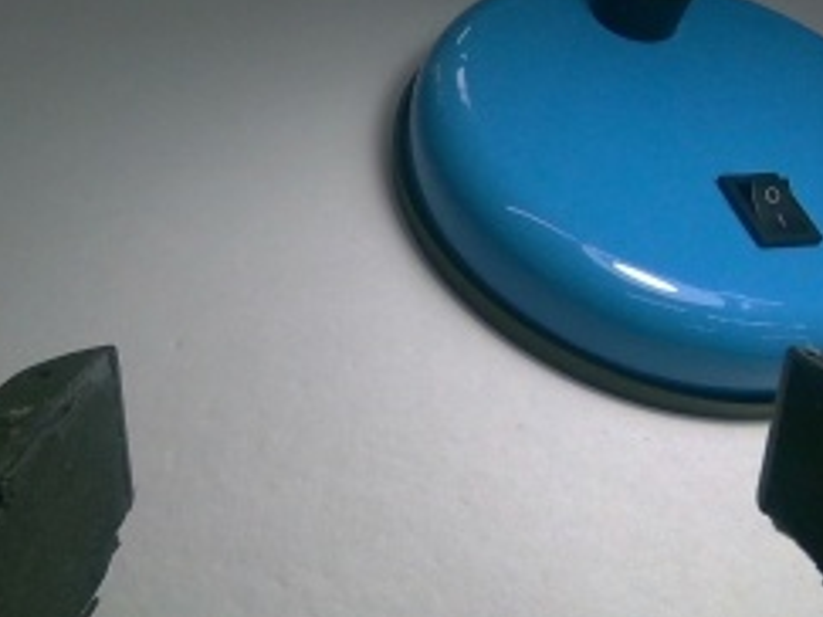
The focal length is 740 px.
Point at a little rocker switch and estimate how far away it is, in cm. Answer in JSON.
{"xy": [773, 211], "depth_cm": 15.8}
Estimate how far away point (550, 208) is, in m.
0.15
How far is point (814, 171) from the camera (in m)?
0.17
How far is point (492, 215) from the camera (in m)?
0.16
